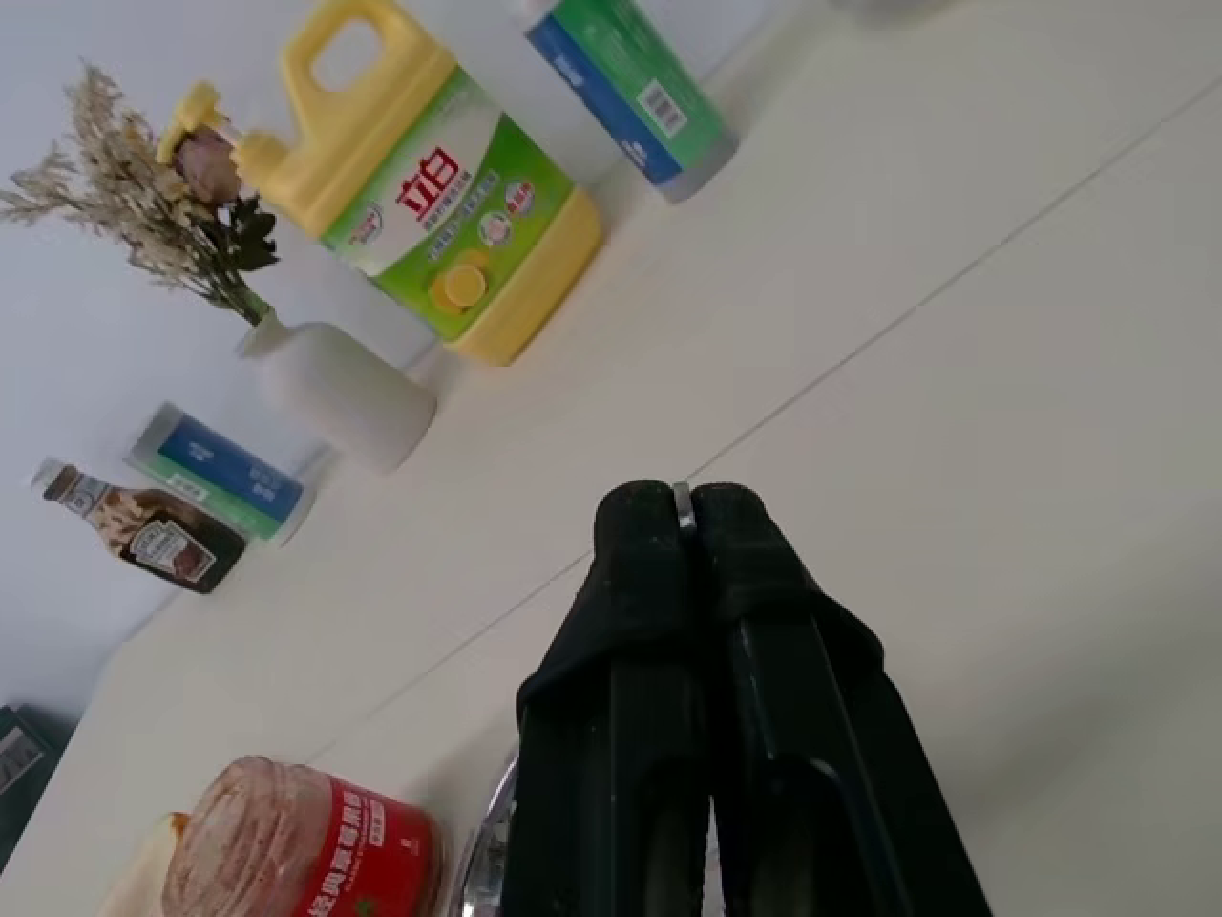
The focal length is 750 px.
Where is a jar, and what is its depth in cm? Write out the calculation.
Location: (281, 841)
Endpoints: (182, 836), (438, 836)
Span in the image = 438 − 182 = 256 px
Real span ≈ 9.7 cm
Depth = focal length × real span / span in the image = 750 × 9.7 / 256 = 28.4 cm
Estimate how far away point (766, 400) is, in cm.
32.5
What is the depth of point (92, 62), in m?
0.589
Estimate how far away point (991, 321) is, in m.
0.261
